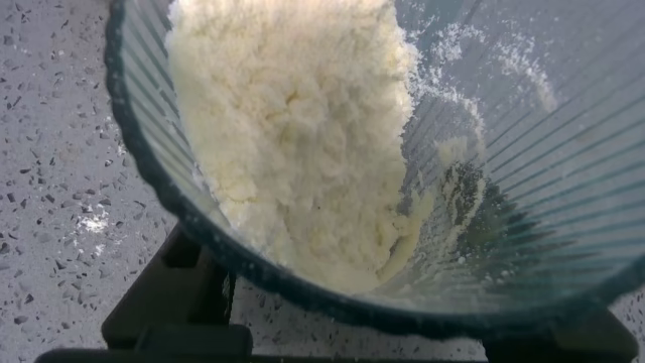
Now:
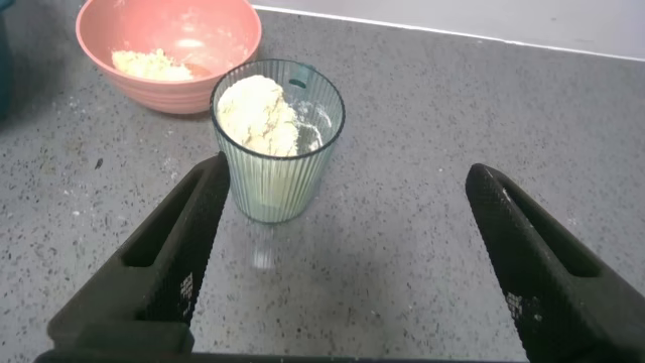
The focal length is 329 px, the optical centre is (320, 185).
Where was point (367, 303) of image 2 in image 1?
out of view
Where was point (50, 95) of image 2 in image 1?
out of view
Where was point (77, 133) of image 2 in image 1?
out of view
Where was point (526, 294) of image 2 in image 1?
on the gripper
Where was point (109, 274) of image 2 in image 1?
on the gripper
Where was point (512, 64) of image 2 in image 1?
out of view
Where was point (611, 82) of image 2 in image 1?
out of view
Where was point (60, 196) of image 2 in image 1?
out of view
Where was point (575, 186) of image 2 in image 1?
out of view
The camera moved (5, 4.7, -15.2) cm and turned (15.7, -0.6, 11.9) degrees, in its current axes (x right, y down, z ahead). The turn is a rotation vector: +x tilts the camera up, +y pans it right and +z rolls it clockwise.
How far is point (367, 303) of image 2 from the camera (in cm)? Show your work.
Match in image 1: out of view, so can't triangulate
Depth by eye ≈ 25.8 cm
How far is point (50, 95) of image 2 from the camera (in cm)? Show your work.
Match in image 1: out of view, so can't triangulate
Depth by eye ≈ 30.7 cm
